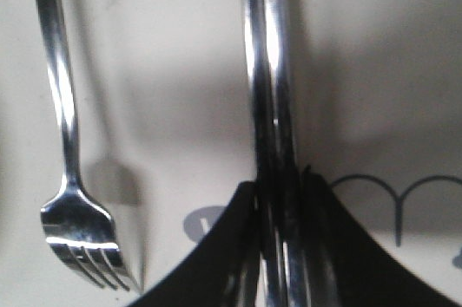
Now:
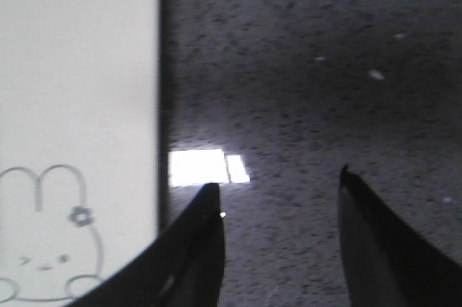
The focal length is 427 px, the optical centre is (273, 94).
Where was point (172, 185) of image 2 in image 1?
out of view
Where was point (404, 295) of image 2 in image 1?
on the gripper
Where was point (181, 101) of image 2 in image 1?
out of view
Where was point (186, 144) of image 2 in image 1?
out of view
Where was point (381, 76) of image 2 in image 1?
out of view
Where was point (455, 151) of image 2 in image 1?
out of view
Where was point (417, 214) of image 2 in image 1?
out of view
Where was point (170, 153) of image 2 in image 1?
out of view
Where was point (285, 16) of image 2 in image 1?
out of view
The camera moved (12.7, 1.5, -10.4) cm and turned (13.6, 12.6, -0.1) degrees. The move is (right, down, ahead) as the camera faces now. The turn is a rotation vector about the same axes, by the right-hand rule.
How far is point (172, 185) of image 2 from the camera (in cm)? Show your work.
Match in image 1: out of view, so can't triangulate
Depth by eye ≈ 22.3 cm
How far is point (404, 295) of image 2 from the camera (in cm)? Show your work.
Match in image 1: it moves with the camera, so can't triangulate
Depth by eye ≈ 6.6 cm
